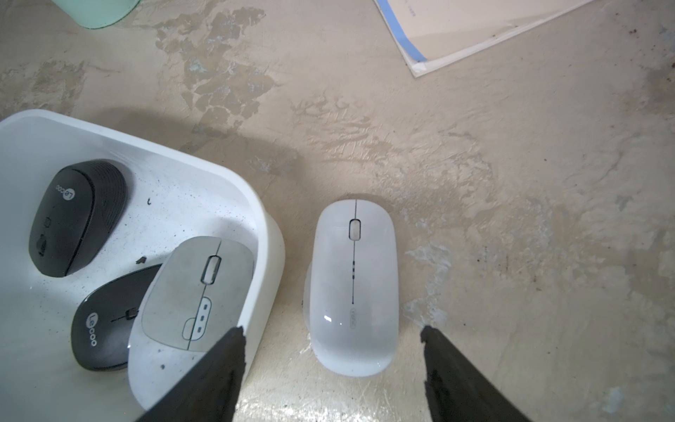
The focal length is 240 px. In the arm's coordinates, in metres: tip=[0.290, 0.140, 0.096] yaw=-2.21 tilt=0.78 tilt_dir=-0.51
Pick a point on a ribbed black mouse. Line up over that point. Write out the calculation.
Ribbed black mouse: at (76, 215)
Going straight down, the gripper lands at: (345, 326)
Offset right in the image ~ -0.215 m
Offset up in the image ~ 0.070 m
Image right, in the arm's axes = (cos(yaw), sin(yaw)) = (cos(-2.21), sin(-2.21)) = (-0.597, -0.803)
Image up, in the arm's axes = (-sin(yaw), cos(yaw)) = (0.803, -0.597)
Move = offset right * image right + offset up * image up = -0.215 * (-0.597, -0.803) + 0.070 * (0.803, -0.597) = (0.185, 0.131) m
New position = tip + move = (0.290, 0.140) + (0.185, 0.131) = (0.475, 0.271) m
Distance to move = sqrt(0.185**2 + 0.131**2) = 0.227 m
Lined up before the move (within 0.02 m)? 0.227 >= 0.02, so no
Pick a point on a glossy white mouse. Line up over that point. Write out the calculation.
Glossy white mouse: at (352, 278)
Going straight down, the gripper lands at: (345, 326)
Offset right in the image ~ 0.005 m
Offset up in the image ~ 0.026 m
Image right, in the arm's axes = (cos(yaw), sin(yaw)) = (cos(-2.21), sin(-2.21)) = (-0.597, -0.803)
Image up, in the arm's axes = (-sin(yaw), cos(yaw)) = (0.803, -0.597)
Move = offset right * image right + offset up * image up = 0.005 * (-0.597, -0.803) + 0.026 * (0.803, -0.597) = (0.018, -0.020) m
New position = tip + move = (0.290, 0.140) + (0.018, -0.020) = (0.308, 0.120) m
Distance to move = sqrt(0.018**2 + (-0.020)**2) = 0.027 m
Lined up before the move (within 0.02 m)? 0.027 >= 0.02, so no
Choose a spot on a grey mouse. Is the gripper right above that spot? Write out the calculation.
Grey mouse: at (197, 288)
Going straight down, the gripper lands at: (345, 326)
Offset right in the image ~ -0.095 m
Offset up in the image ~ 0.019 m
Image right, in the arm's axes = (cos(yaw), sin(yaw)) = (cos(-2.21), sin(-2.21)) = (-0.597, -0.803)
Image up, in the arm's axes = (-sin(yaw), cos(yaw)) = (0.803, -0.597)
Move = offset right * image right + offset up * image up = -0.095 * (-0.597, -0.803) + 0.019 * (0.803, -0.597) = (0.072, 0.065) m
New position = tip + move = (0.290, 0.140) + (0.072, 0.065) = (0.362, 0.205) m
Distance to move = sqrt(0.072**2 + 0.065**2) = 0.097 m
Lined up (within 0.02 m)? 0.097 >= 0.02, so no
